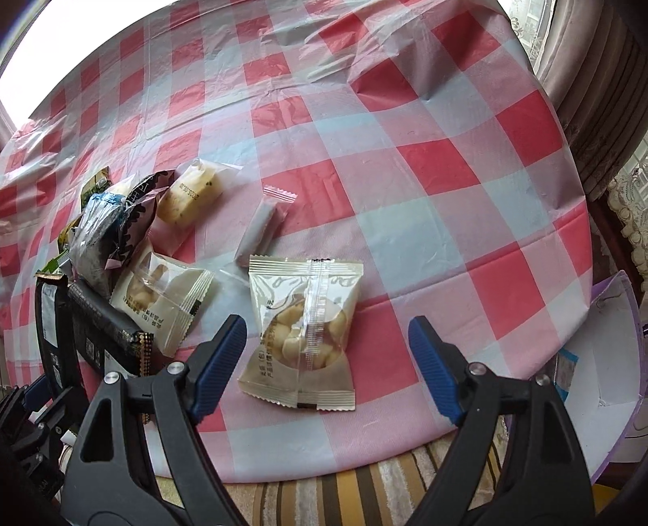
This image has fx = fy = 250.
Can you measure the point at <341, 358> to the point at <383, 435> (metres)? 0.051
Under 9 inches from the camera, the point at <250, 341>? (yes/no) yes
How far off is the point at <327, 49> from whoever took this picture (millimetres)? 234
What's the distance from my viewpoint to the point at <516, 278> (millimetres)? 137
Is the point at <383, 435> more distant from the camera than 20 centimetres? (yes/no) no
